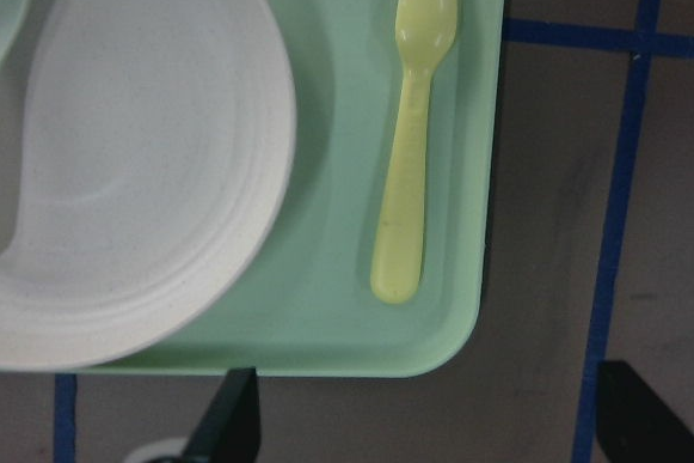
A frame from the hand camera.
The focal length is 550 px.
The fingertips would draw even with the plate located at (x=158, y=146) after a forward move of 8.0 cm.
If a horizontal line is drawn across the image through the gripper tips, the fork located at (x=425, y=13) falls above it.
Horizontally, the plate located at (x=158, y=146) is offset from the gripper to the left.
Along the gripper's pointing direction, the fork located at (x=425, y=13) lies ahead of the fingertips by 8.1 cm.
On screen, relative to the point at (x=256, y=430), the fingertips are higher.
